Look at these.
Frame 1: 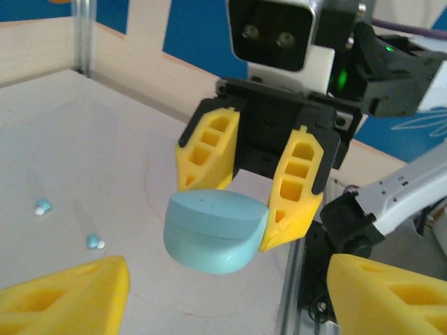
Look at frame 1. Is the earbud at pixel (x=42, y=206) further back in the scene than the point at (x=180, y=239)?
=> Yes
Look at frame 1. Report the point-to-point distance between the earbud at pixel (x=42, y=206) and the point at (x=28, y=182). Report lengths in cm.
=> Around 6.9 cm
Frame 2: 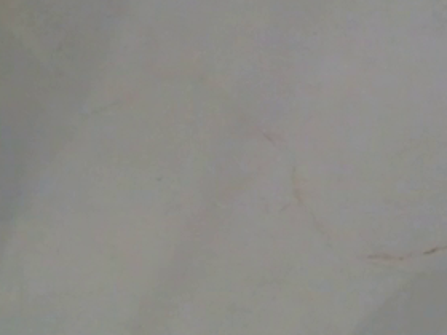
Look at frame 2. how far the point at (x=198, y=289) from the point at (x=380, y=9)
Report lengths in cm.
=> Around 14.0 cm
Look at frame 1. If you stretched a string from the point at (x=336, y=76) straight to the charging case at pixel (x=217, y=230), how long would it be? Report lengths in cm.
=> Around 21.6 cm
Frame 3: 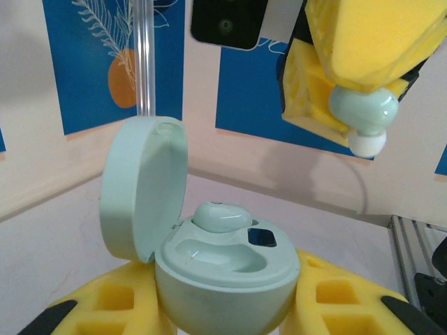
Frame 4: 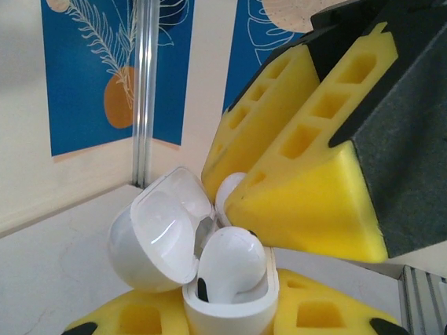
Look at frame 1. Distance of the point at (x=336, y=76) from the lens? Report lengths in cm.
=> Around 25.3 cm
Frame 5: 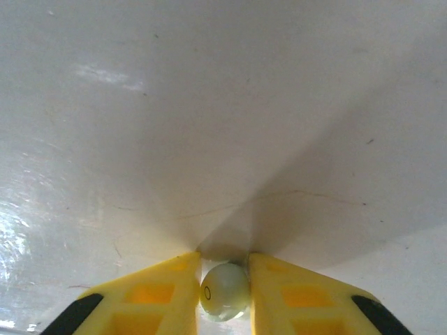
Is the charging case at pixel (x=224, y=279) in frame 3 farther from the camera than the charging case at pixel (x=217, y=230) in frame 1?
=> No
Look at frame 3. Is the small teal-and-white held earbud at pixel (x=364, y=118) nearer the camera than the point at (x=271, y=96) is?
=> Yes
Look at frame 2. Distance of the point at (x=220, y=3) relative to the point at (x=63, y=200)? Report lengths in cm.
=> Around 14.1 cm
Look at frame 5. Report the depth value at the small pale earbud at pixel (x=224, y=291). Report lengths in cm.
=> Around 8.2 cm
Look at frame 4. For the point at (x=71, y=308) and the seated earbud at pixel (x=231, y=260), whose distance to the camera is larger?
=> The point at (x=71, y=308)
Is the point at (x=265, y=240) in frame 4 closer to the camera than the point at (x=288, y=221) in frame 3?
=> Yes
